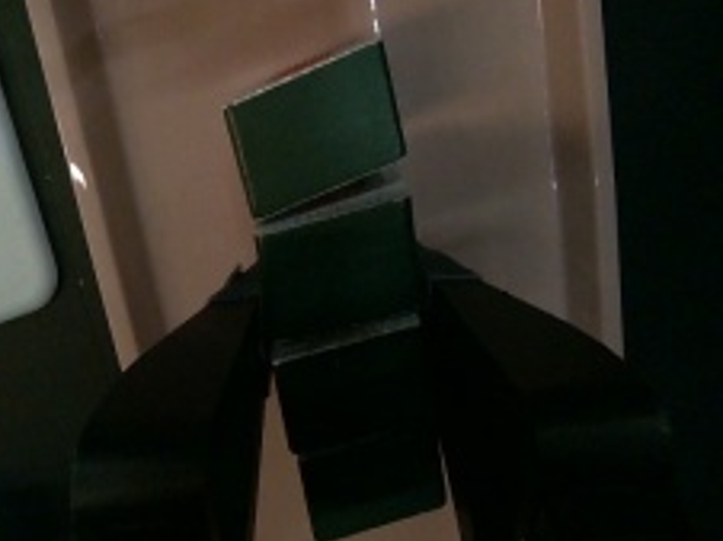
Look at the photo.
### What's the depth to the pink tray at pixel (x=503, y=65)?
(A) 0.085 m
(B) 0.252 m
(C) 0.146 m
(C)

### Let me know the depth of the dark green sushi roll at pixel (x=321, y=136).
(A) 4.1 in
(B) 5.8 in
(A)

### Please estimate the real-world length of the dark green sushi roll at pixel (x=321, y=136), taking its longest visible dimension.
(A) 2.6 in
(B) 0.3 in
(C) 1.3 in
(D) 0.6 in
(C)

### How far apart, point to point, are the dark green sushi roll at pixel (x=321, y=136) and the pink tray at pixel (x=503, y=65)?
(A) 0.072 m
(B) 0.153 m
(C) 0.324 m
(A)

